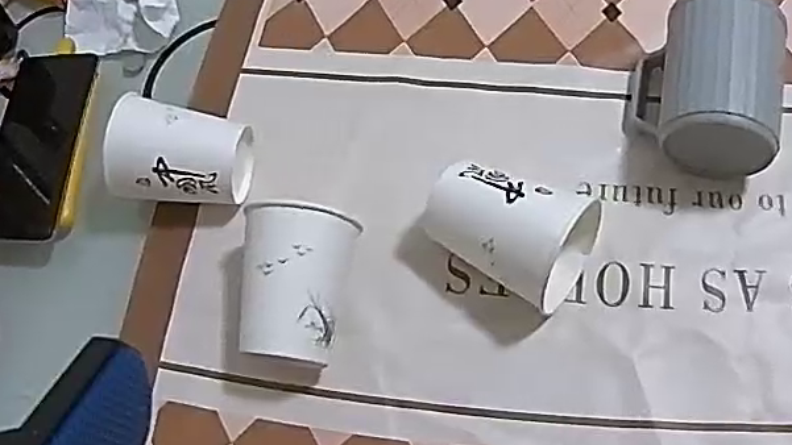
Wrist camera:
Counting pixel columns from the left edge, does the grey mug sit in a lower-numbered column than the white paper cup?
Answer:
no
Poking the grey mug so it moves away from the image's vertical centre line: left or right side?
Answer:
left
